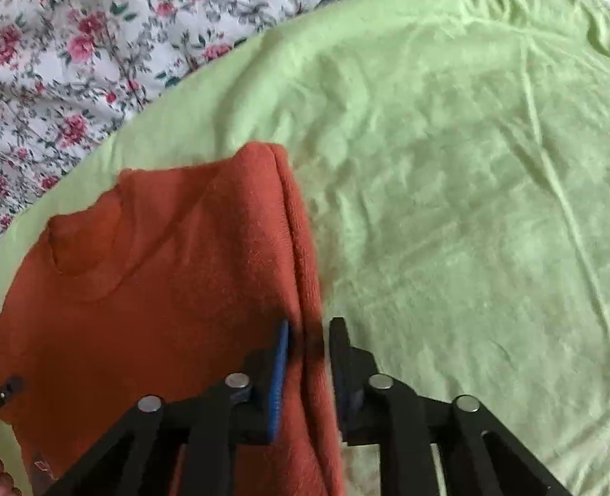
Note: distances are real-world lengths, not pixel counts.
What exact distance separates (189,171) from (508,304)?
20.8 cm

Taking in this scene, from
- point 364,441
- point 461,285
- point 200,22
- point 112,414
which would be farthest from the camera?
point 200,22

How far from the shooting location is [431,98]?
15.8 centimetres

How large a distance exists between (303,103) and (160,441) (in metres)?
0.197

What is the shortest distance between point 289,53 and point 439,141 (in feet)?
0.419

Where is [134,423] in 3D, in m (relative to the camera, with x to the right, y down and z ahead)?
(-0.045, 0.046, 0.055)

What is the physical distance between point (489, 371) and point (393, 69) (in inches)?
7.46

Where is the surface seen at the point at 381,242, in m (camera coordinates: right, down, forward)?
(0.037, -0.003, 0.135)

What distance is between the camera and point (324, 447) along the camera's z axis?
0.095m

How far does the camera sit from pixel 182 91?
214 millimetres

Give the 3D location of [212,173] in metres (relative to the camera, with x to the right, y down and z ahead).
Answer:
(-0.062, -0.050, 0.181)

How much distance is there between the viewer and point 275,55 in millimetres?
183

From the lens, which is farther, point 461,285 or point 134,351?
point 134,351

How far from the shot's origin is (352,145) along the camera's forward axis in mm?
167

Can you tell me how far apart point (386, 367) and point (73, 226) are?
0.299 meters

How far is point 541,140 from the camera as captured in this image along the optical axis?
12.5 centimetres

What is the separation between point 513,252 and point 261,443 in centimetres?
12.8

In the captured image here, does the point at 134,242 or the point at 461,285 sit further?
the point at 134,242

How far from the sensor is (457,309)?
110mm

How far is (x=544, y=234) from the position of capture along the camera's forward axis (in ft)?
0.347

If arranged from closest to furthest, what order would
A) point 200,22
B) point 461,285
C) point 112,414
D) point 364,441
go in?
point 364,441 < point 461,285 < point 112,414 < point 200,22

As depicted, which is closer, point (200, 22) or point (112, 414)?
point (112, 414)

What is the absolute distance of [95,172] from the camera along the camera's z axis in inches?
9.53
